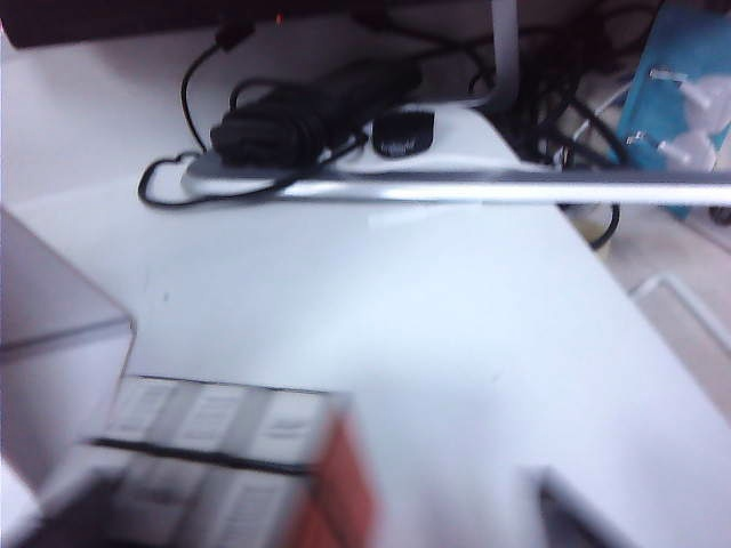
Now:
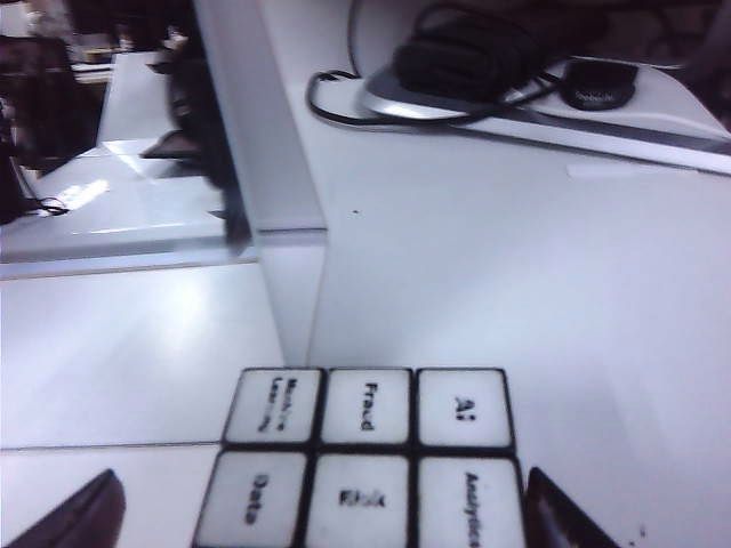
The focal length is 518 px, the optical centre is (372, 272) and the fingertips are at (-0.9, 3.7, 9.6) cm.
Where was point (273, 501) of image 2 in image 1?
out of view
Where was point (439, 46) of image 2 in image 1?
[246, 123]
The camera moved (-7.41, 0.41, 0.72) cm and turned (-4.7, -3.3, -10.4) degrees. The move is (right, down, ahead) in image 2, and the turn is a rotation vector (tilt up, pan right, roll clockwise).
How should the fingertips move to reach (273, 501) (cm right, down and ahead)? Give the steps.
Same point in image 1: out of view, so can't triangulate
Estimated depth ≈ 9.0 cm
Right of the camera = (x - centre x) · depth / focal length = (273 - 372) · 9.0 / 518 = -1.7 cm
Down from the camera = (y - centre y) · depth / focal length = (501 - 272) · 9.0 / 518 = 4.0 cm
From the fingertips = (right, down, depth) - fingertips = (-1.7, 4.0, 9.0) - (-0.9, 3.7, 9.6) = (-0.8, 0.3, -0.6) cm
Between the fingers? yes
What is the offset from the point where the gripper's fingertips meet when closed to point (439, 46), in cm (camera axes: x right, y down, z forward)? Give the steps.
Same point in image 1: (246, 123)
Lens distortion: small
With the camera's turn undone = (246, 123) rotated by (4.7, 3.3, 10.4) degrees = (307, 60)
Parallax in x = 307 - 439 = -132 px
Pixels from centre = 307 - 372 = -65 px
Depth = (focal length · move right - pixels from centre · move ahead) / parallax = (518 · (-7.41) - (-65) · 0.72) / (-132) = (-3838.38 - (-46.8)) / (-132) = -3791.58 / (-132) = 28.7 cm
Right of the camera = (x - centre x) · depth / focal length = (439 - 372) · 28.7 / 518 = 3.7 cm
Down from the camera = (y - centre y) · depth / focal length = (46 - 272) · 28.7 / 518 = -12.5 cm
From the fingertips = (right, down, depth) - fingertips = (3.7, -12.5, 28.7) - (-0.9, 3.7, 9.6) = (4.6, -16.2, 19.1) cm
Between the fingers? no
